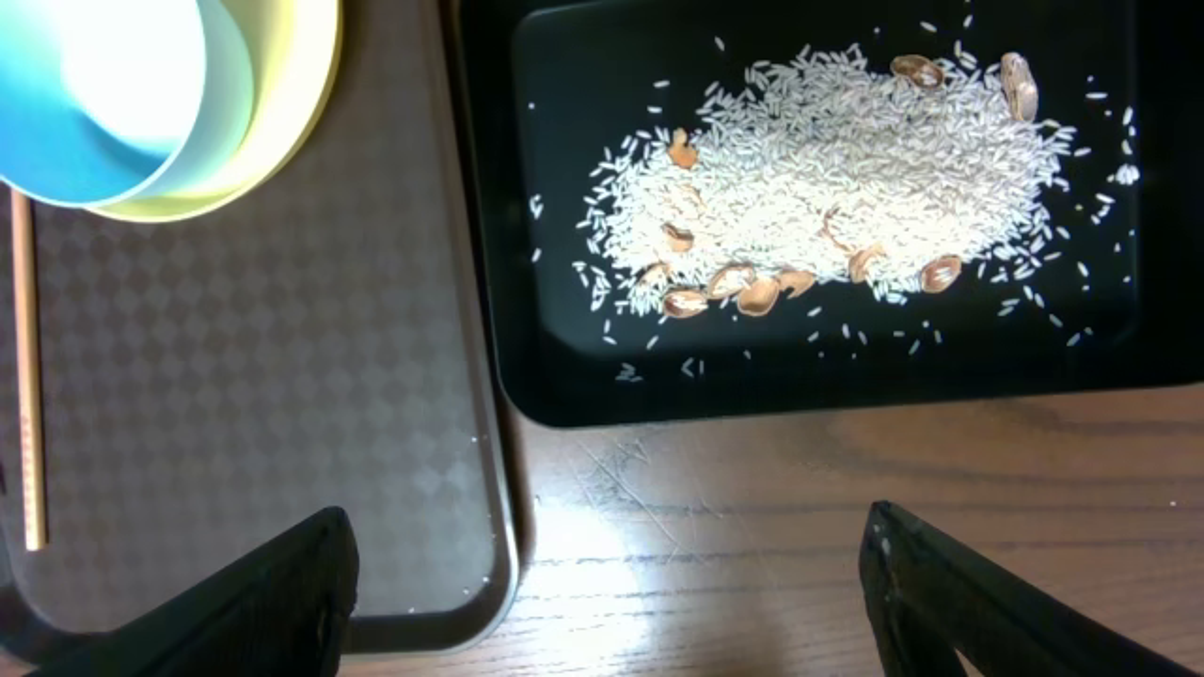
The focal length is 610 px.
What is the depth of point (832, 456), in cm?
27.4
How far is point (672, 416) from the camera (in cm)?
25.3
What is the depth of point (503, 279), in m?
0.261
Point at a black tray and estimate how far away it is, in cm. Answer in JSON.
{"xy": [570, 57], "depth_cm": 26.6}
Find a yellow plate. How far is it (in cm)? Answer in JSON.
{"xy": [290, 27], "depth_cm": 27.2}
